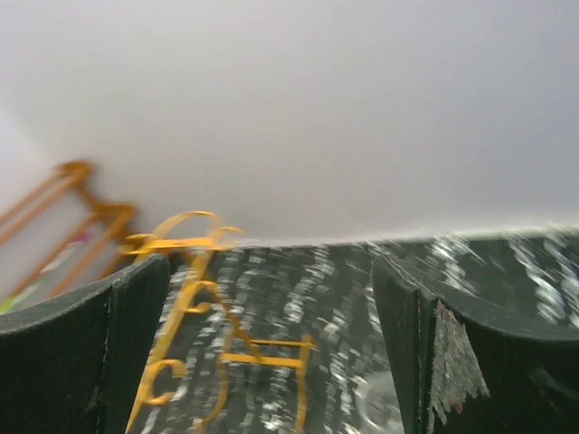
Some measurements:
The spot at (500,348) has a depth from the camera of 0.065m.
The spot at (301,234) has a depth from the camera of 0.845m.
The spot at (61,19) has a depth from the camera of 0.613m.
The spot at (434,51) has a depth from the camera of 0.526m.
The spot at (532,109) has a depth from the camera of 0.552m.
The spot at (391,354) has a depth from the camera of 0.126m.
